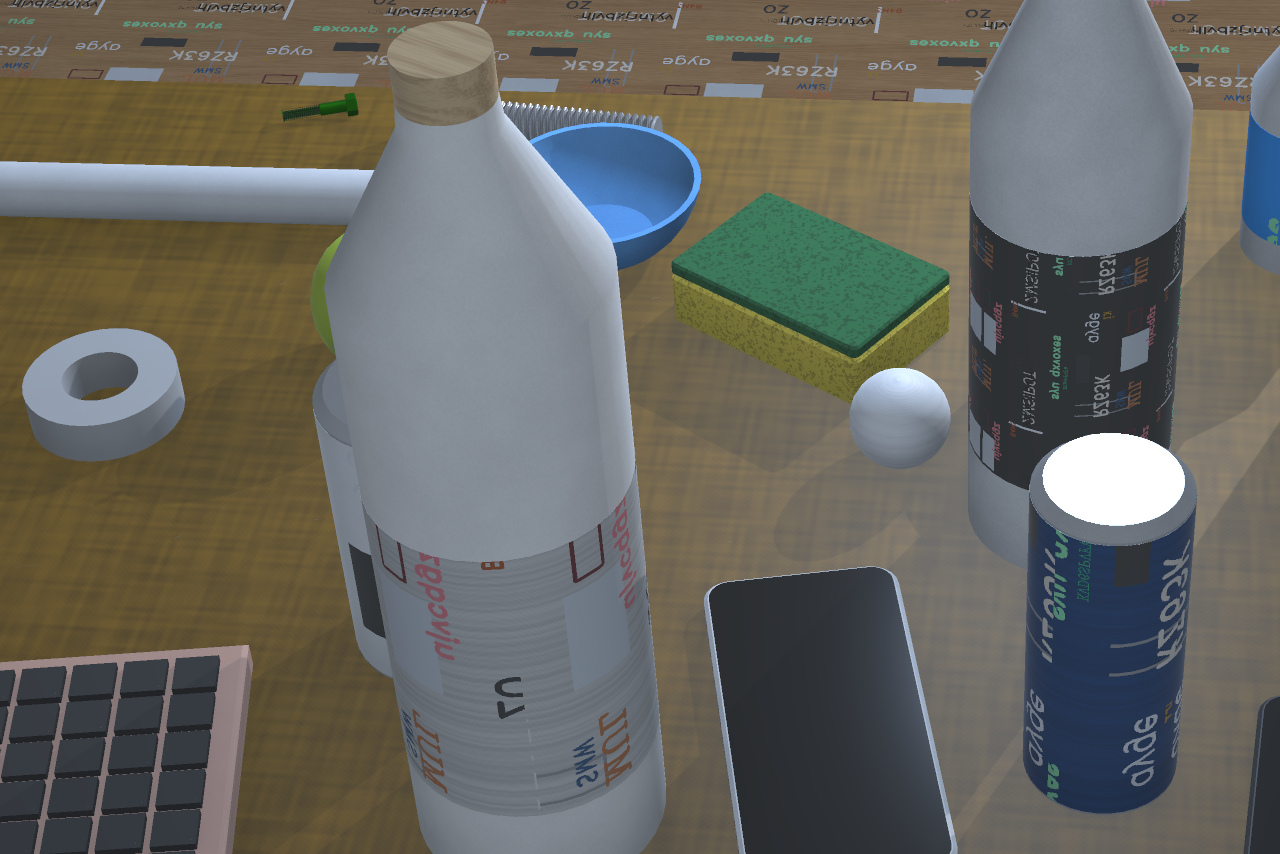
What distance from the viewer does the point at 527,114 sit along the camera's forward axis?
50.21 inches

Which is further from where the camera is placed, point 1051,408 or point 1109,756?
point 1051,408

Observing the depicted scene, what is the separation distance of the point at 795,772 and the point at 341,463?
0.191 metres

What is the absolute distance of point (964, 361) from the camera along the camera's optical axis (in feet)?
3.804

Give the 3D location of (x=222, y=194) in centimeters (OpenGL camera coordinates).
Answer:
(-18.7, 10.4, -125.5)

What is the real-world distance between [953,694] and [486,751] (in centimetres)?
19.3

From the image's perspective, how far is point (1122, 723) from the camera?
93.1cm

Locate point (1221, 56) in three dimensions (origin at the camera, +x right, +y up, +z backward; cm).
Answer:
(58.6, 37.3, -282.3)

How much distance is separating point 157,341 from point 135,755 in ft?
0.782

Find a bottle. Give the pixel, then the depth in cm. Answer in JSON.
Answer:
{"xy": [497, 473], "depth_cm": 83.3}

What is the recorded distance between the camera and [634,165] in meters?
1.254

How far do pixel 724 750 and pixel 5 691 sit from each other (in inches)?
10.42

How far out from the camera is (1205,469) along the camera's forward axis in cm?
109.8

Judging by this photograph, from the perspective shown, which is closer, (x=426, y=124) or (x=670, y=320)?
(x=426, y=124)

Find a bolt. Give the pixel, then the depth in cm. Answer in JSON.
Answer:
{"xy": [325, 108], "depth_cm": 132.8}

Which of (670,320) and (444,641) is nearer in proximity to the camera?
(444,641)

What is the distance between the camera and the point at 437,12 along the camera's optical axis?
9.820 ft

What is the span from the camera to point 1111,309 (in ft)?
3.203

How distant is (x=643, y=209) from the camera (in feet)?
4.099
